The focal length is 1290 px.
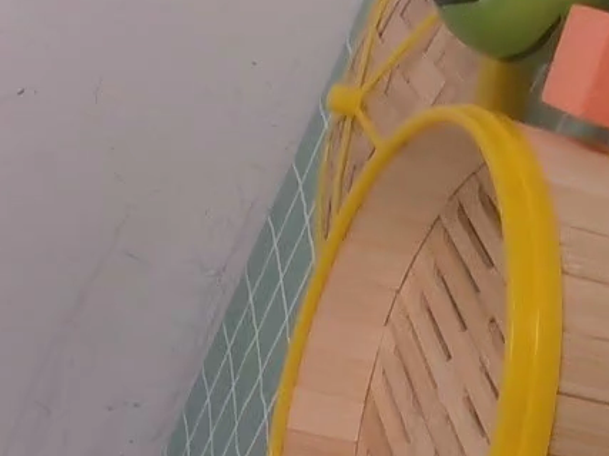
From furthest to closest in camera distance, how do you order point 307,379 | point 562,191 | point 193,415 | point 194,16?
point 193,415, point 194,16, point 307,379, point 562,191

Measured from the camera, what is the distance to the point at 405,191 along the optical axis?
52.2 centimetres

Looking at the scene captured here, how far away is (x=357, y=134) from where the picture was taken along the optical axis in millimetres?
637

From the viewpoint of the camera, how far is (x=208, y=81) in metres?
0.845

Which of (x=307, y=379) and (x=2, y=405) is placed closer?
(x=307, y=379)

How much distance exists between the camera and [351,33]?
2.693 feet

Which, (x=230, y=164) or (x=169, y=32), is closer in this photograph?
(x=169, y=32)

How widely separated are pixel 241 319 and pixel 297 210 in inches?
4.00

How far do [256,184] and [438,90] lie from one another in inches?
12.99

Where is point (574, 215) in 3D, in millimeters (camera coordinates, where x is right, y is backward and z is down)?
(81, -387, -4)

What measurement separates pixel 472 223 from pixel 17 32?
410 mm

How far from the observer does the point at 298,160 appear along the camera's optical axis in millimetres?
858

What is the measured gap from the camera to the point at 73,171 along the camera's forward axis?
2.854 feet

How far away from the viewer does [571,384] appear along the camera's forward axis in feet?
1.175

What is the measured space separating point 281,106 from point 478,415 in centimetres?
43.8

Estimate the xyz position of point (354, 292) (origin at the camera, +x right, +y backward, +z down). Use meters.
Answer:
(0.021, -0.552, 0.028)

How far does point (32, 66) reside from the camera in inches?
32.54

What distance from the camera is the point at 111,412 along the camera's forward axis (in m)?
0.988

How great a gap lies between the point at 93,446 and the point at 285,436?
49.0 cm

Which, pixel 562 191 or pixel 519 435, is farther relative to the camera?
pixel 562 191

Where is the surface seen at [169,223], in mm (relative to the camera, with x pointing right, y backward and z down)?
(-93, -901, -3)

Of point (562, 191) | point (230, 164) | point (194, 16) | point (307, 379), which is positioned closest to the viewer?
point (562, 191)

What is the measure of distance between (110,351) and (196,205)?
14.0 cm
